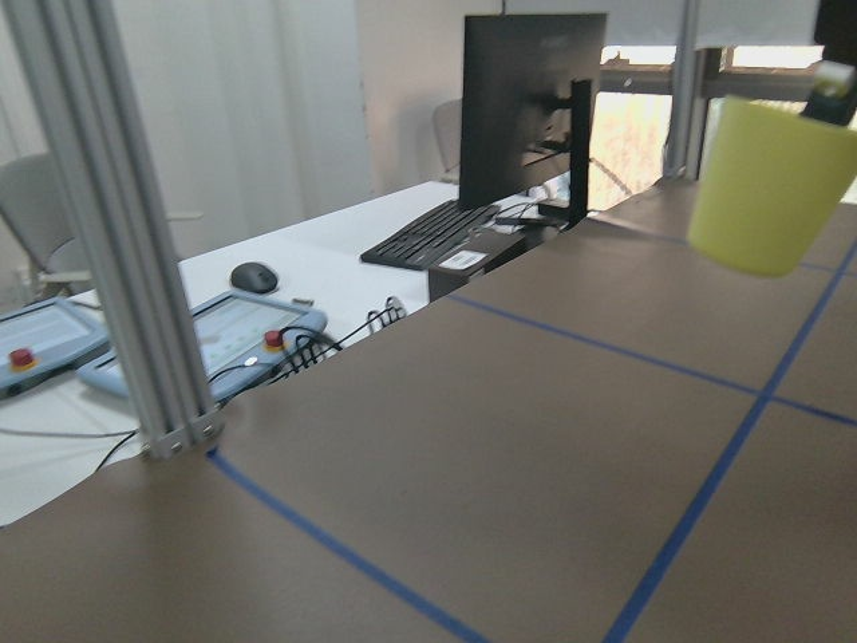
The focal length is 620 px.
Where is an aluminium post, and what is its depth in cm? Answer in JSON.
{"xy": [122, 268], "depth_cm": 47.1}
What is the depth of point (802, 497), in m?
0.483
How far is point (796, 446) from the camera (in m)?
0.537
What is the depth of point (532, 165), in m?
1.217
